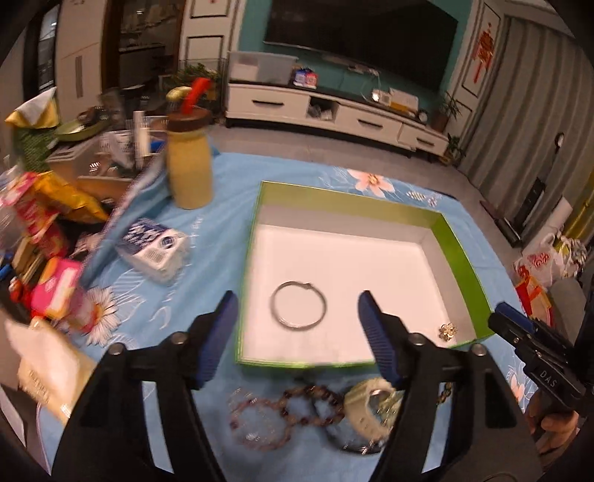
Is the gold flower brooch at [446, 331] more remote from the camera than the watch at [366, 412]? (Y/N)
Y
What's the z-distance of the point at [188, 72] from the camera? Reply in plain English.
The depth is 125.9 centimetres.
I need to know: is the yellow bottle at [188, 163] over 10 centimetres from the camera? (Y/N)
Y
is the point at [344, 54] nearer to camera compared to the green box at [460, 256]
(Y/N)
N
Between the point at [199, 361] and the point at [352, 121], which is further from where the shot was taken? Reply in plain English.
It would be the point at [352, 121].
I want the one farther from the camera, the point at [413, 135] or the point at [171, 186]. Reply in plain English.
The point at [413, 135] is the farther one.
